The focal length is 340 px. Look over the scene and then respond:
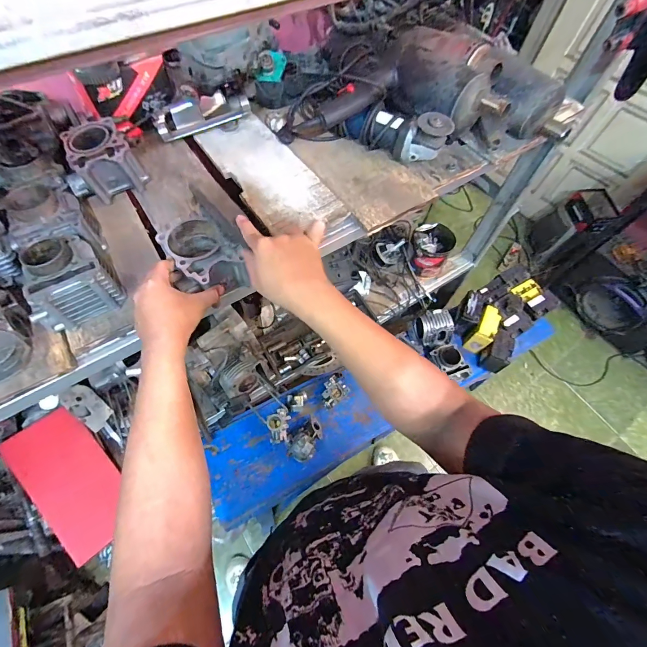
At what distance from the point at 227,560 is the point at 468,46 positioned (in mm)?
1665

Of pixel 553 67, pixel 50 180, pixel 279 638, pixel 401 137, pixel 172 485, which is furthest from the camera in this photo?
pixel 553 67

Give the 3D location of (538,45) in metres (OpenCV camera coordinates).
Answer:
(0.985, -1.271, 1.558)

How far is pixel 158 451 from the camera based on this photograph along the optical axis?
34.7 cm

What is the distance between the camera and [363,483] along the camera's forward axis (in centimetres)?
45.1

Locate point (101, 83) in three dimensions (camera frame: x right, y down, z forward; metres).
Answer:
(-0.411, -0.444, 0.628)

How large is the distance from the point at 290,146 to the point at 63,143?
1.327 feet

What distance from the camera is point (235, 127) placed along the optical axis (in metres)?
0.73

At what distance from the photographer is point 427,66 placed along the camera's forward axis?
648 mm

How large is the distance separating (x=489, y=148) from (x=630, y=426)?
59.69 inches

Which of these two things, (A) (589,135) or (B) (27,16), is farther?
(A) (589,135)

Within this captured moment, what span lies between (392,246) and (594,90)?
2.023 ft

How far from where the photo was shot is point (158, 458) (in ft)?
1.13

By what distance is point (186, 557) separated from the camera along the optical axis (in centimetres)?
32.1

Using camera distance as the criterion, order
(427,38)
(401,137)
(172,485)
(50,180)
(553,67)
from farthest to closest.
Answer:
(553,67)
(427,38)
(401,137)
(50,180)
(172,485)

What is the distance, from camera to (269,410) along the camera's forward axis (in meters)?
0.99

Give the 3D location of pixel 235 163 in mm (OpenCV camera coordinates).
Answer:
(-179, -325, 693)

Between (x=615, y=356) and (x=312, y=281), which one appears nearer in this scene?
(x=312, y=281)

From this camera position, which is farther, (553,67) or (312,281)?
(553,67)

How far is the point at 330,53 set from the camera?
73.8cm

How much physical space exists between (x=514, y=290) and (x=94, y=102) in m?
1.26

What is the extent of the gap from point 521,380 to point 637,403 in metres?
0.50

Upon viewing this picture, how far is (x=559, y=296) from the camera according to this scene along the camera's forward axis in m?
1.79
